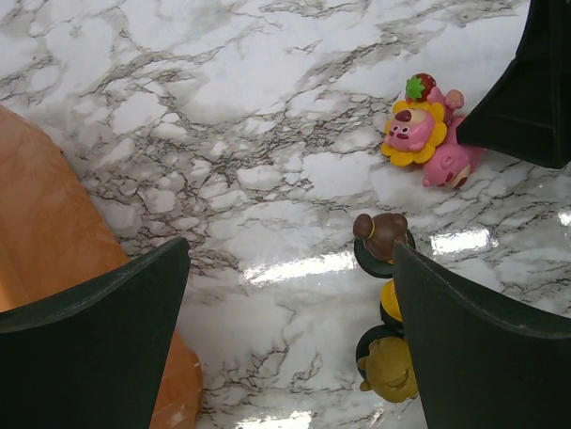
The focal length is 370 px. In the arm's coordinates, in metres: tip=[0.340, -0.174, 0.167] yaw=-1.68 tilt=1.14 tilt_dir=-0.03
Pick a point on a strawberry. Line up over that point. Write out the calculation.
Strawberry: pixel (420, 85)
Where the gripper would land: (325, 279)
Error right in the image ≈ 0.077 m
Error up in the image ≈ 0.135 m
Image right, in the arm's axes = (cos(yaw), sin(yaw)) = (cos(-1.68), sin(-1.68)) = (-0.109, -0.994)
Image up, in the arm's axes = (-sin(yaw), cos(yaw)) = (0.994, -0.109)
Move = error right · image right + error up · image up = 0.077 · (-0.109, -0.994) + 0.135 · (0.994, -0.109) = (0.126, -0.091) m
New position = tip + move = (0.340, -0.174) + (0.126, -0.091) = (0.466, -0.265) m
Distance to move = √(0.126² + (-0.091)²) = 0.155 m
Lined up to begin with (within 0.02 m)? 0.155 ≥ 0.02, so no
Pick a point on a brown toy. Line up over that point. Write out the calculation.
Brown toy: pixel (380, 231)
Where the gripper would land: (325, 279)
Error right in the image ≈ 0.042 m
Error up in the image ≈ 0.026 m
Image right, in the arm's axes = (cos(yaw), sin(yaw)) = (cos(-1.68), sin(-1.68)) = (-0.109, -0.994)
Image up, in the arm's axes = (-sin(yaw), cos(yaw)) = (0.994, -0.109)
Move = error right · image right + error up · image up = 0.042 · (-0.109, -0.994) + 0.026 · (0.994, -0.109) = (0.021, -0.045) m
New position = tip + move = (0.340, -0.174) + (0.021, -0.045) = (0.361, -0.219) m
Distance to move = √(0.021² + (-0.045)²) = 0.050 m
Lined up to begin with (within 0.02 m)? 0.050 ≥ 0.02, so no
